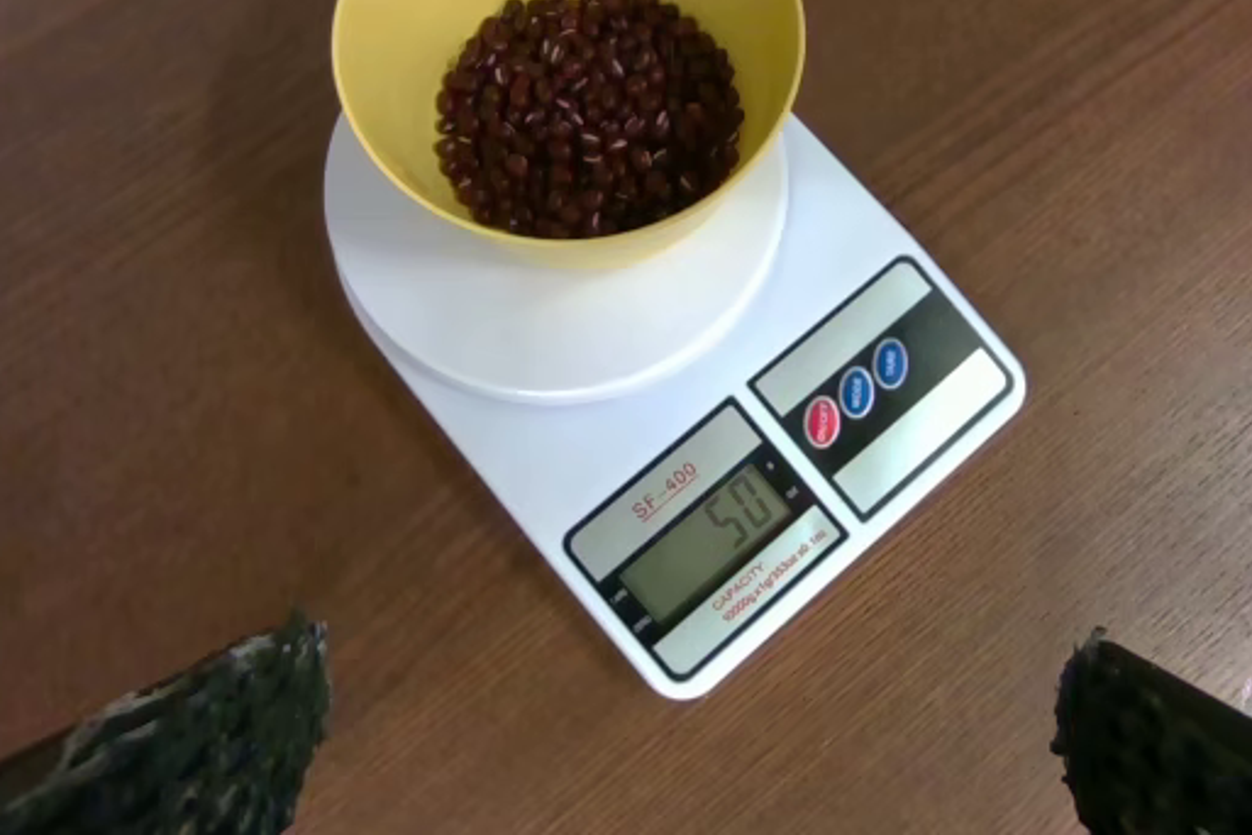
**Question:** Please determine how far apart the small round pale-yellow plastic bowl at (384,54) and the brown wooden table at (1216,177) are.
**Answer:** 28.3 cm

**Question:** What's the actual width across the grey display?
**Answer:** 2.2 cm

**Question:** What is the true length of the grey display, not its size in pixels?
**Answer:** 5.1 cm

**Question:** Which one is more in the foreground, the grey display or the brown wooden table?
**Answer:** the grey display

